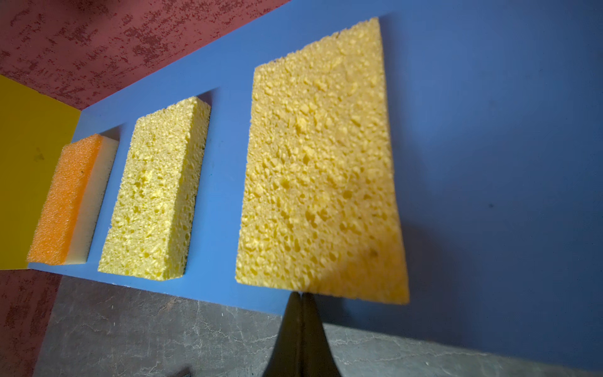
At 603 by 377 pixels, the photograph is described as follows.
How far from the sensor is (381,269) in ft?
0.249

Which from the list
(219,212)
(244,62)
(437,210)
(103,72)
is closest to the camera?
(437,210)

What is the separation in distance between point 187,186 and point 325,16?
5.59 inches

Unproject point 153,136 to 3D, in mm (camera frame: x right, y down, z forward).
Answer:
(-114, -34, 168)

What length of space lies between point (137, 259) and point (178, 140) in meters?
0.079

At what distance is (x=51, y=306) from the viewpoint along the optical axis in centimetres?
51.6

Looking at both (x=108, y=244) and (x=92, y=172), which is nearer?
(x=108, y=244)

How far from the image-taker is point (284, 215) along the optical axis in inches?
3.80

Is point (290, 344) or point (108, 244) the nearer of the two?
point (290, 344)

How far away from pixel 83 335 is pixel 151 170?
0.479 meters

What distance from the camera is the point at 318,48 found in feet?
0.379

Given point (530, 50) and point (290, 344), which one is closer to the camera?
point (290, 344)

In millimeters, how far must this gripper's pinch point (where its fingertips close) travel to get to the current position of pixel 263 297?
24

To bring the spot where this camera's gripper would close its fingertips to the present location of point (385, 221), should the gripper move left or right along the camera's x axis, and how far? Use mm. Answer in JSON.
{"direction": "right", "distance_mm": 34}

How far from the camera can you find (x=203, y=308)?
0.300 m

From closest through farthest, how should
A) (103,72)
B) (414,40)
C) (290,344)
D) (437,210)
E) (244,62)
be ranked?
(290,344), (437,210), (414,40), (244,62), (103,72)

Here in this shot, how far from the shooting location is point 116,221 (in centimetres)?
16.0

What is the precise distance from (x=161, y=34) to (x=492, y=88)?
0.422m

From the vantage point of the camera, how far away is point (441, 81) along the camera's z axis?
9.8 cm

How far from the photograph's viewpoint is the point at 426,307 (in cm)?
8.0

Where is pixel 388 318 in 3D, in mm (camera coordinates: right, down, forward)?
(36, 50, 84)

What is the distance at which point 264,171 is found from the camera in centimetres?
10.8

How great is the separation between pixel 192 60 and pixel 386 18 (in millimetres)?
174

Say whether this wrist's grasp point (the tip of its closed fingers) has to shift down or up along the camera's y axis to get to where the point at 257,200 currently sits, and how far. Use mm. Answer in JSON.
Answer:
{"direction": "up", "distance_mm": 42}

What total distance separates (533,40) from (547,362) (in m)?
0.110

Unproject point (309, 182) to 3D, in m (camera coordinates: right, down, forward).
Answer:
(0.005, 0.000, 0.095)

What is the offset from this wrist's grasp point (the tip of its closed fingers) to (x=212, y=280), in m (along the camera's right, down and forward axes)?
(-0.050, 0.004, 0.032)
